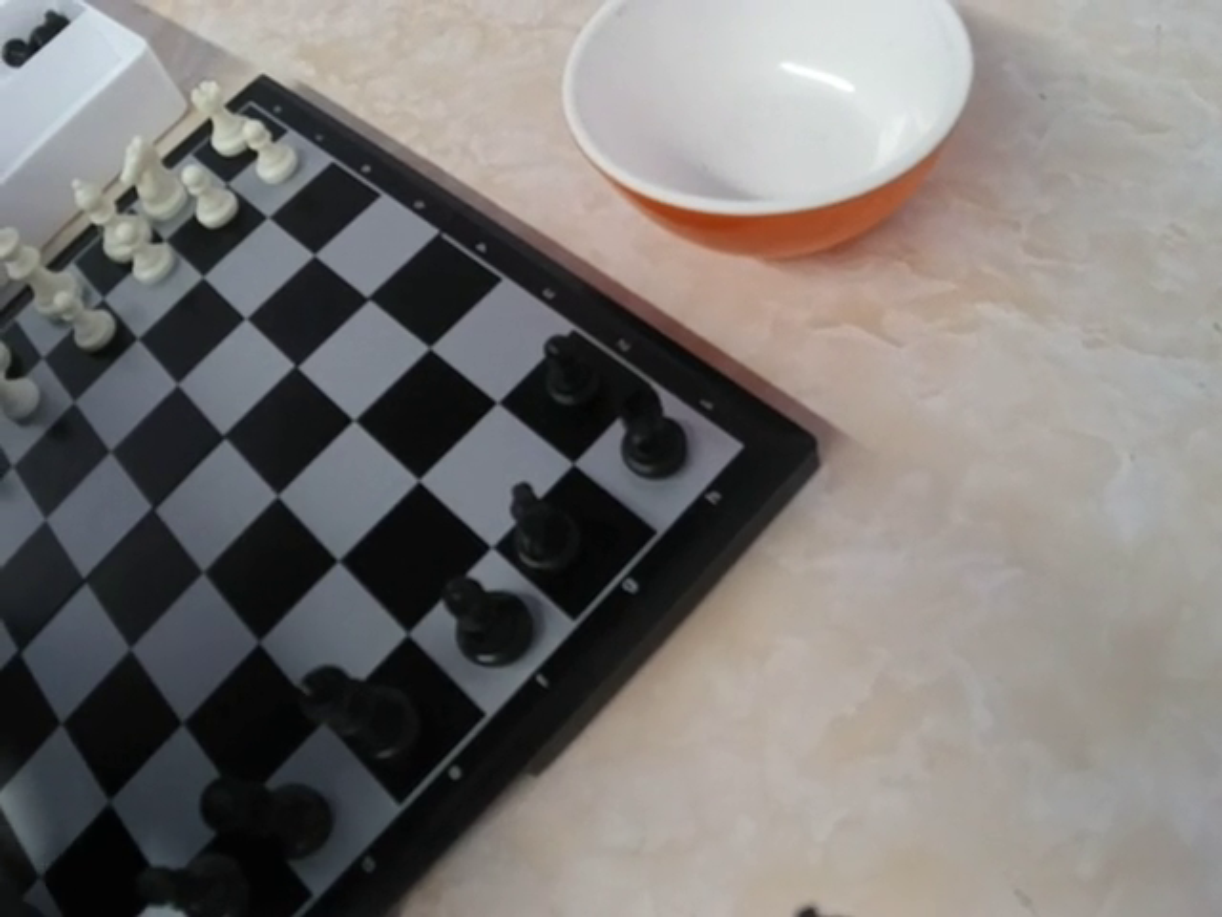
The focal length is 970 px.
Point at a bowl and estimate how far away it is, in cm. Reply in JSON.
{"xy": [770, 128], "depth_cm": 31.1}
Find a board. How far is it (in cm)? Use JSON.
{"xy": [249, 491], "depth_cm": 28.2}
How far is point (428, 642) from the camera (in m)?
0.248
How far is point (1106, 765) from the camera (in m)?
0.215
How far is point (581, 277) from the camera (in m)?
0.313
